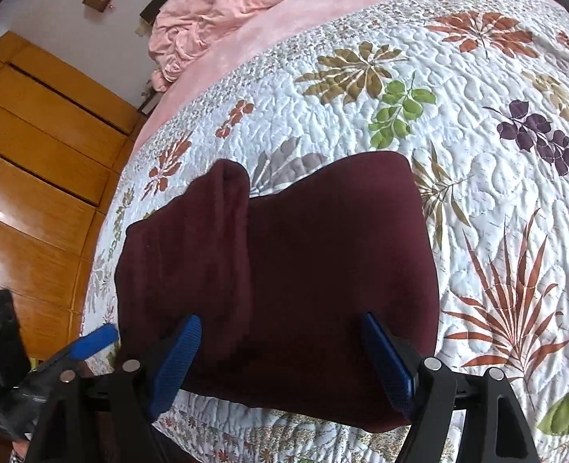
Give the range difference of pixel x=125, y=204 relative to the pants near x=281, y=264. Use millimetres. Tell me briefly.
How much farther pixel x=125, y=204 is than the pants near x=281, y=264 from the camera: 398 millimeters.

Give the range difference of pixel x=428, y=95 relative to pixel x=340, y=292. Use millimetres. Tell me briefly.
How much farther pixel x=428, y=95 is than pixel x=340, y=292 from the camera: 60 millimeters.

Give the range difference of pixel x=277, y=151 relative to pixel x=370, y=148. Use millimetres. Tell me briefly.
How much farther pixel x=277, y=151 is than pixel x=370, y=148 from the camera: 64 millimeters.

How far off is the pants near x=281, y=264 from pixel x=125, y=204? Use millimetres. Tell me briefly.
Measured in 3D, the distance from pixel x=125, y=204 to the pants near x=281, y=264 is 577 millimeters.

Along the viewing direction, how far away is pixel x=96, y=331? Use millimetres. Tell me briefly.
The camera is separated from pixel x=96, y=331 by 164 millimeters.

Depth reading at pixel x=269, y=424? Use millimetres. Tell me briefly.
Pixel x=269, y=424 sits 143 millimeters from the camera.

Calculate the distance from pixel x=96, y=331 to pixel x=269, y=424. Use millimetres. Tell me briefly.
From pixel x=96, y=331 to pixel x=269, y=424 it is 173 millimeters.

